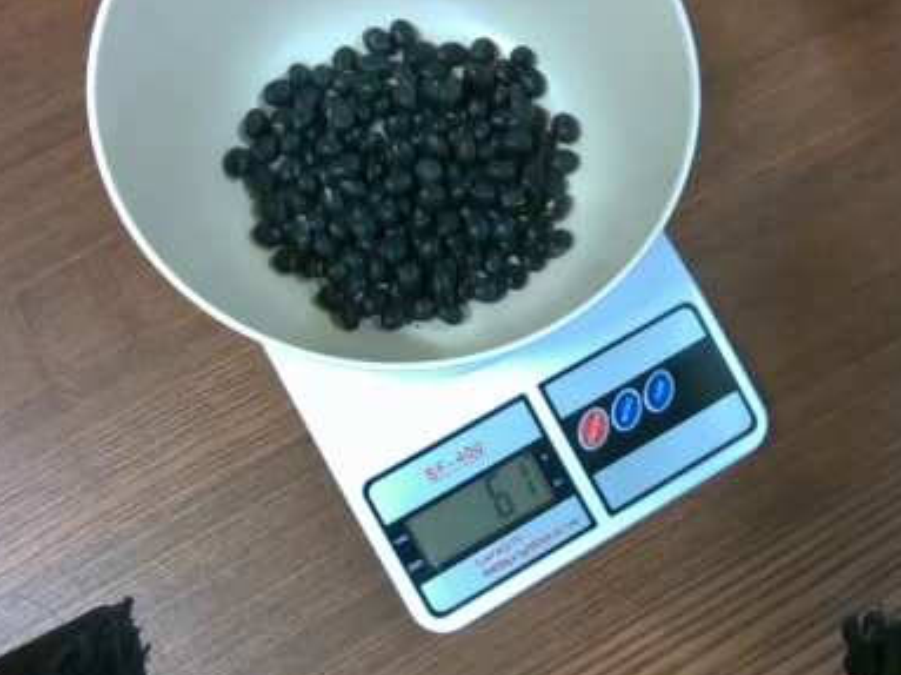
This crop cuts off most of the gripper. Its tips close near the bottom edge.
Prompt: The display at column 509, row 495 — how far ahead of the fingertips along the approach axis (cm)?
Response: 16.2 cm

Prompt: How much should the hand move up or down, in its own frame, to line up with the bean-filled bowl at column 306, row 184 (cm)?
Response: up by 1.8 cm

Prompt: In the direction the gripper is pointing, how far off is the bean-filled bowl at column 306, row 184 (cm)?
Response: 19.5 cm

Prompt: gripper axis vs the display at column 509, row 495: inside 5 cm?
Response: no

Prompt: With respect to the gripper, is the bean-filled bowl at column 306, row 184 located on the left or on the right?
Response: left

